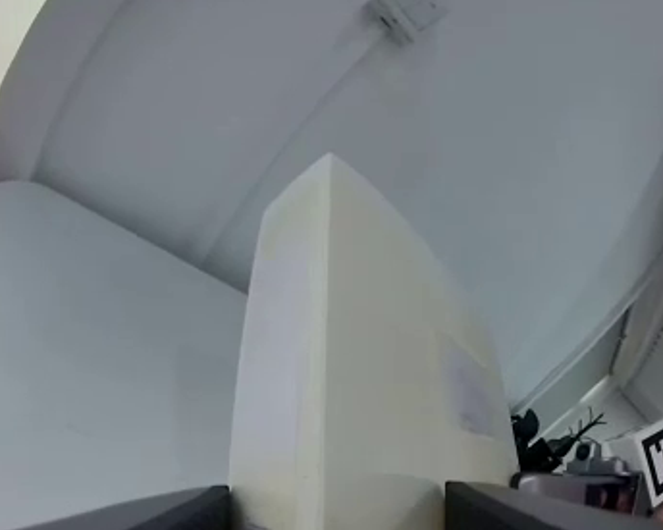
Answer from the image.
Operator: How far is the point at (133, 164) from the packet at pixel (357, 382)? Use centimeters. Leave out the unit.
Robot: 43.7
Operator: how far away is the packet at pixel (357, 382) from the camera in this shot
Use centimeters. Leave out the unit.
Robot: 7.5
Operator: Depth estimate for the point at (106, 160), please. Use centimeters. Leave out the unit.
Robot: 35.0
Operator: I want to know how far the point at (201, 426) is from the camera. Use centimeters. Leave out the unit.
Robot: 26.3
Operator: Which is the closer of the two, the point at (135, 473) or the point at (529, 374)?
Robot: point at (135, 473)
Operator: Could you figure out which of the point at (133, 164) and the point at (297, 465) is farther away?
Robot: point at (133, 164)
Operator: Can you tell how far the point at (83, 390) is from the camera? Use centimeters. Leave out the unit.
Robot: 21.2
